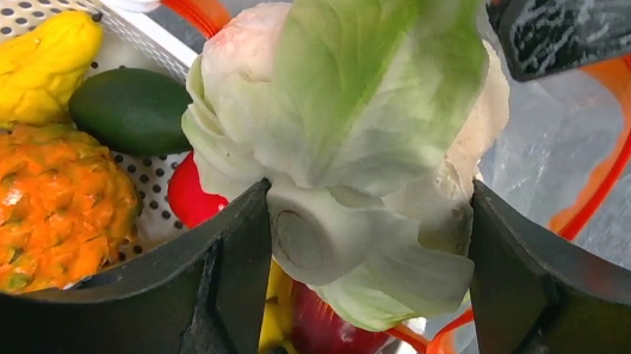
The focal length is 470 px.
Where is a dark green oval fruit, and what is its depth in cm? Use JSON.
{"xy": [131, 109], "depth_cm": 29.9}
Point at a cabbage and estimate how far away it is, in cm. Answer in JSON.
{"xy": [338, 95], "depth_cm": 11.4}
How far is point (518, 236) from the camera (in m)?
0.098
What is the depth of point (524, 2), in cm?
7.4
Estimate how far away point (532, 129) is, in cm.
38.1
